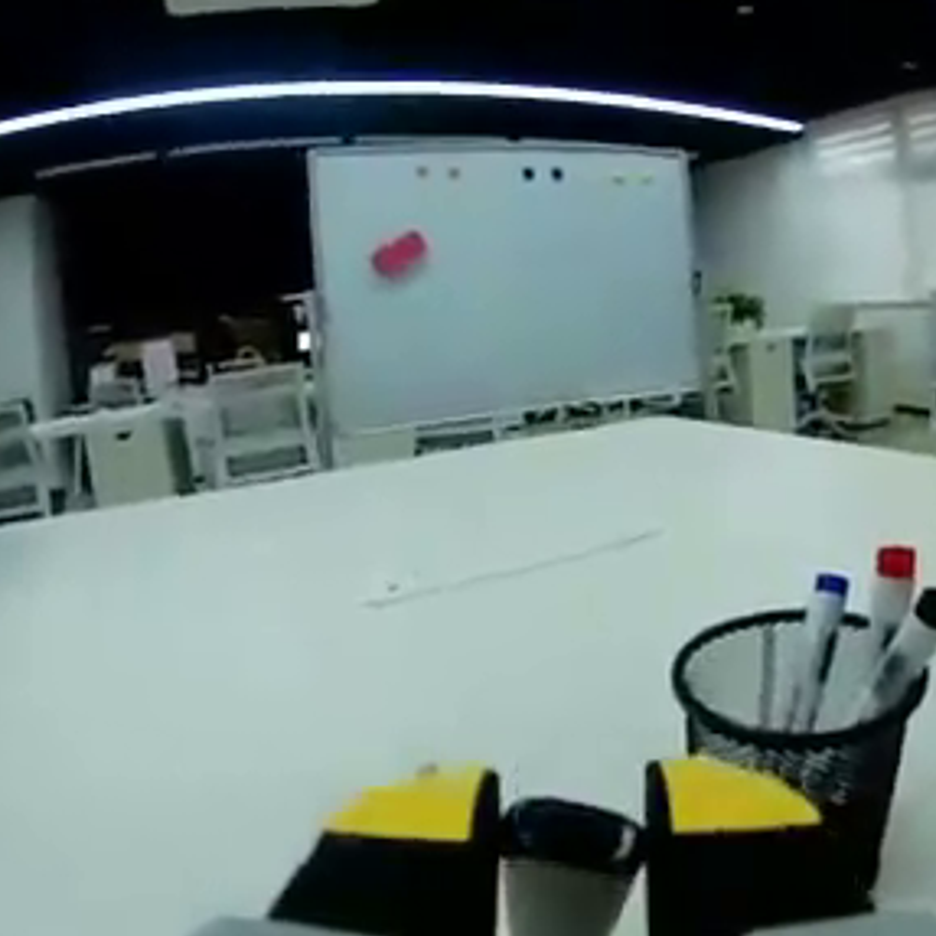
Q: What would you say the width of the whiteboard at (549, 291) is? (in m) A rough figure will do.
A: 0.6 m
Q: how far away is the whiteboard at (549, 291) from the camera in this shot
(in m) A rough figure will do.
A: 1.5 m
